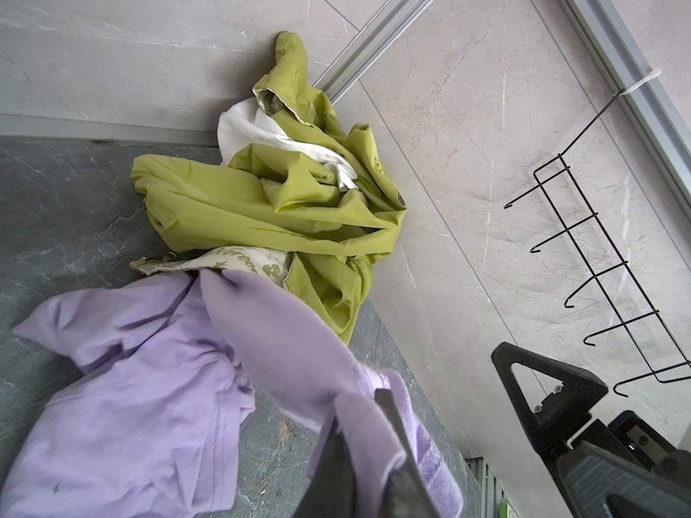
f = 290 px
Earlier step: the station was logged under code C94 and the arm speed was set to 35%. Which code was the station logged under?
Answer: The station was logged under code C94.
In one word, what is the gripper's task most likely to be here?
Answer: Picking
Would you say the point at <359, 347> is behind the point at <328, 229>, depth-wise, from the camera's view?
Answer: Yep
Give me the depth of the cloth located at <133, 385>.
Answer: 20.5 cm
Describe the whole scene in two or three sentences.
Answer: A lilac cloth item is held between dark gripper jaws, next to a crumpled yellow-green garment with white and patterned parts on a dark grey marbled floor. Pale marble-look walls rise behind them, with a black wire rack with hooks hanging on the right. Part of a black mechanical device shows at the lower right.
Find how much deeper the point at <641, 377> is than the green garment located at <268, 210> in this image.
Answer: 10.6 cm
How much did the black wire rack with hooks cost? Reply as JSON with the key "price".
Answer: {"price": "cannot tell from the photo"}
